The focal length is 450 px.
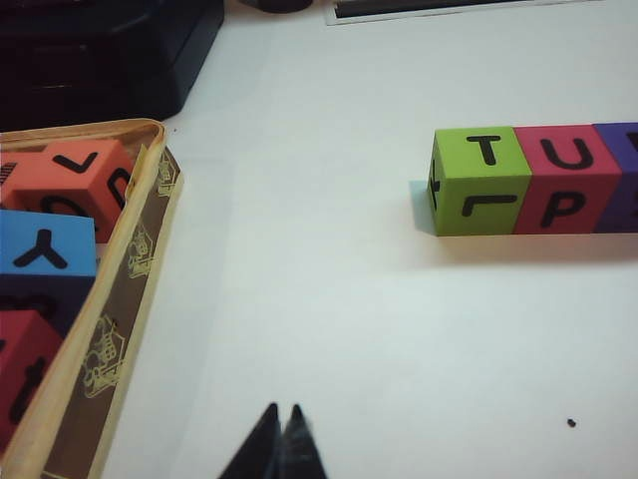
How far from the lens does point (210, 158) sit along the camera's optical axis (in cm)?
38.5

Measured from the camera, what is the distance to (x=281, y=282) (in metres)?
0.29

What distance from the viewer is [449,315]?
264 mm

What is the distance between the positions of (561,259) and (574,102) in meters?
0.19

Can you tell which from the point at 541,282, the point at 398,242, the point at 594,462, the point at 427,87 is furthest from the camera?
the point at 427,87

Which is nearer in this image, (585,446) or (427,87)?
(585,446)

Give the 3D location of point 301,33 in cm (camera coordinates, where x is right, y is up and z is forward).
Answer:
(-3.1, 24.7, 54.2)

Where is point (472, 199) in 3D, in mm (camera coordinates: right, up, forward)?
(89, 26, 279)

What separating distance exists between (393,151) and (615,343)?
0.21 meters

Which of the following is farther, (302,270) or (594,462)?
(302,270)

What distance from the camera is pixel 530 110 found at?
0.40 m

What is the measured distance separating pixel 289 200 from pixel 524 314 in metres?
0.18

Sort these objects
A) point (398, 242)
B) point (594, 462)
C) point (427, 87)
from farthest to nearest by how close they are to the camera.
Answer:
1. point (427, 87)
2. point (398, 242)
3. point (594, 462)

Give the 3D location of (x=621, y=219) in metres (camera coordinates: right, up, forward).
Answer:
(0.187, 0.014, 0.290)

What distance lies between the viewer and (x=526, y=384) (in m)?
0.23

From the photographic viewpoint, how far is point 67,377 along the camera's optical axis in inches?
8.02

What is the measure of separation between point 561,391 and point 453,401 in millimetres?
55

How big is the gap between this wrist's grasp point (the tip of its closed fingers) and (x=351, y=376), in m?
0.15

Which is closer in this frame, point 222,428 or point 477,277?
point 222,428

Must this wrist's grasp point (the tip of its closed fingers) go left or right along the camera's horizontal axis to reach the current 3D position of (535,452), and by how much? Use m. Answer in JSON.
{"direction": "right", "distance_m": 0.106}

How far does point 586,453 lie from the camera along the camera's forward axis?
0.21 m

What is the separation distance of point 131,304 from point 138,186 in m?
0.08

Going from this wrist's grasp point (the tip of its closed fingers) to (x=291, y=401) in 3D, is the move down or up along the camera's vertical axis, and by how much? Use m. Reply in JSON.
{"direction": "down", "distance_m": 0.046}

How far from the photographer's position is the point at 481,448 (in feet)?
0.70

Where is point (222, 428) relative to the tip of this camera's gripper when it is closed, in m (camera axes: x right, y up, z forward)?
(-0.044, -0.057, 0.134)

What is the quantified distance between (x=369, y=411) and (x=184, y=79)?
35.9 cm

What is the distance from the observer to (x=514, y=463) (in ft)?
0.68
